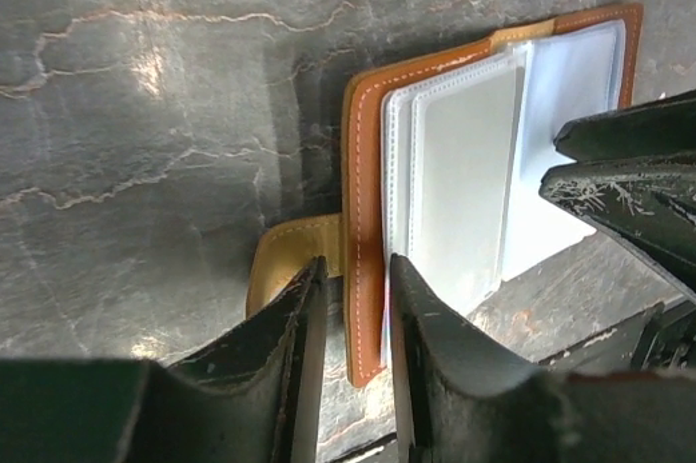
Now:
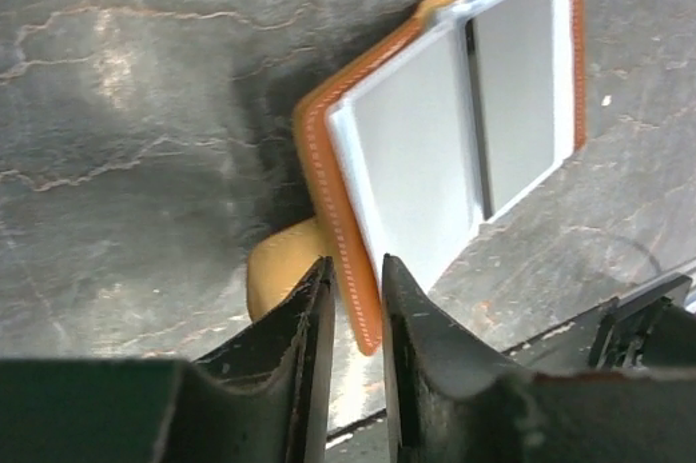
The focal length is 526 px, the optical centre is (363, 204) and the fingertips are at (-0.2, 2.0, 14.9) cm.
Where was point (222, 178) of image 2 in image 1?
[254, 190]
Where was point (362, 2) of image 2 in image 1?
out of view
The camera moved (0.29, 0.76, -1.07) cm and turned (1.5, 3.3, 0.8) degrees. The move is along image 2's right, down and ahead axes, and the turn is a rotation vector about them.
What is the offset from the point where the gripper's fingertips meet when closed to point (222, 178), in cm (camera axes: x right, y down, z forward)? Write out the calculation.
Same point in image 1: (254, 190)
Lens distortion: small
Corrected for the turn = (254, 190) rotated by (-1.5, -3.3, -0.8) degrees = (222, 205)
Parallax in y = 205 - 178 = 27 px
Pixels from centre = 205 - 204 = 1 px
Depth = (focal length * move down - pixels from centre * move ahead) / parallax = (526 * 0.76 - 1 * (-1.07)) / 27 = (399.76 - (-1.07)) / 27 = 400.83 / 27 = 14.8 cm
Right of the camera = (x - centre x) * depth / focal length = (222 - 363) * 14.8 / 526 = -4.0 cm
Down from the camera = (y - centre y) * depth / focal length = (178 - 204) * 14.8 / 526 = -0.7 cm
Offset = (right, down, depth) - fingertips = (-4.0, -0.7, 14.8) - (-0.2, 2.0, 14.9) = (-3.8, -2.7, -0.1) cm
Between the fingers? no
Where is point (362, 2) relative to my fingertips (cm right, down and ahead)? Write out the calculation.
Same point in image 1: out of view, so can't triangulate
Depth ≈ 15.5 cm
Right of the camera = (x - centre x) * depth / focal length = (362 - 363) * 15.5 / 526 = 0.0 cm
Down from the camera = (y - centre y) * depth / focal length = (2 - 204) * 15.5 / 526 = -6.0 cm
Offset = (right, down, depth) - fingertips = (0.0, -6.0, 15.5) - (-0.2, 2.0, 14.9) = (0.2, -8.0, 0.6) cm
Between the fingers? no
